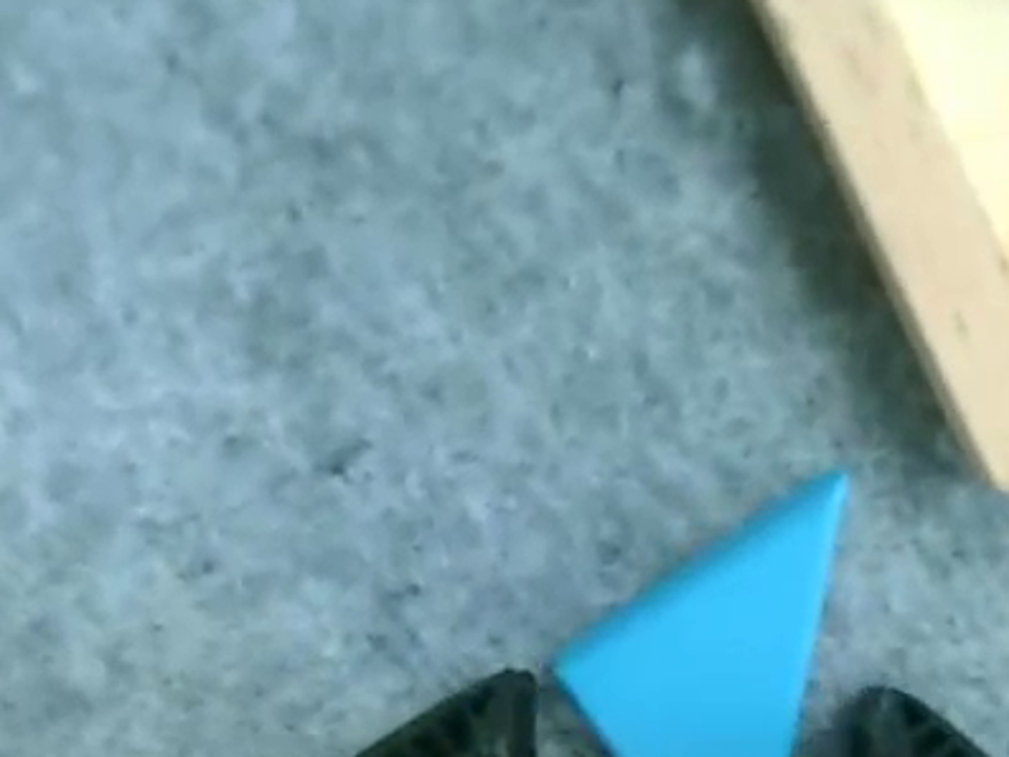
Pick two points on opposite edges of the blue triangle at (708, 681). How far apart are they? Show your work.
True span ≈ 2.4 cm
Edge pixels: (559, 651), (801, 700)
Span in pixels = √((801 − 559)² + (700 − 651)²) = 247 px
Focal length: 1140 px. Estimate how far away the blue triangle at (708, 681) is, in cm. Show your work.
Depth = focal length × true span / span in pixels = 1140 × 2.4 / 247 = 11.1 cm
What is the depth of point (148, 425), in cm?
11.5
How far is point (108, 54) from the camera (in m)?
0.11
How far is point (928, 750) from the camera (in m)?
0.11
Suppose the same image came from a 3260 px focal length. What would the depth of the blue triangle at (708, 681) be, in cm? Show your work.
Depth = focal length × true span / span in pixels = 3260 × 2.4 / 247 = 31.7 cm
